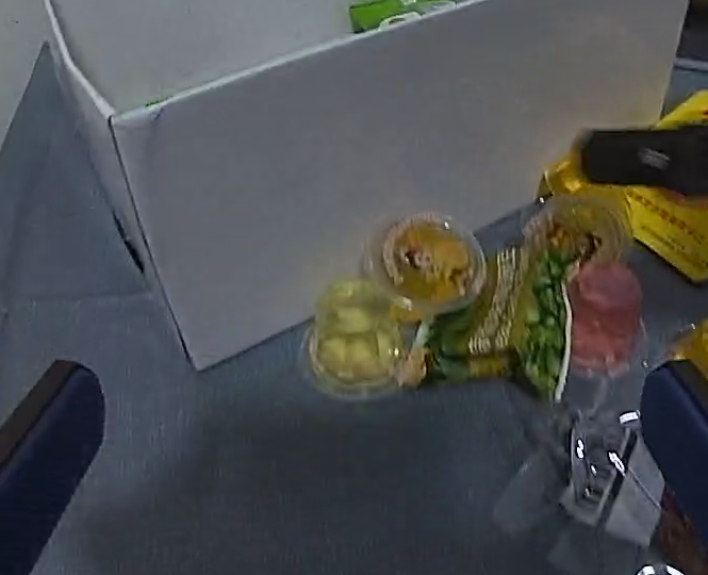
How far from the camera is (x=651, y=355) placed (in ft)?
0.82

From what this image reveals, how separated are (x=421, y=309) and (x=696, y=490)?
0.529 ft

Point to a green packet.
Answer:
(511,324)

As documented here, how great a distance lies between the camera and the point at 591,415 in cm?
23.4

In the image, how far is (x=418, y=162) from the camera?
249 mm

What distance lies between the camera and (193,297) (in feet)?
0.76

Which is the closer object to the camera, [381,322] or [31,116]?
[381,322]

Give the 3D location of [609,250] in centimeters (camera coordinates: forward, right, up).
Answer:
(25.8, 10.6, 1.3)

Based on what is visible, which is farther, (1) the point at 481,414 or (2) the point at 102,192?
(2) the point at 102,192

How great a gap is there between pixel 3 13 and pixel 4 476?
0.58 m

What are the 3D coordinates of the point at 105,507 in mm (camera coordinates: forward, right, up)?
(219, -90, -83)

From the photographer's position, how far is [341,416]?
24.4cm

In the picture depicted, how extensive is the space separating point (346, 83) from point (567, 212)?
122 mm

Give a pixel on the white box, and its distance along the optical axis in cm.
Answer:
[389,175], 24.4 cm

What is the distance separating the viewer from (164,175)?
189 millimetres

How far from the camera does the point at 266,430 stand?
0.789 ft

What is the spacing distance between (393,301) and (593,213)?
0.10 m

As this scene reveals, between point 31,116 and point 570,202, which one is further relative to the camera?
point 31,116

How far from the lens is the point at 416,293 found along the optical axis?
245 mm
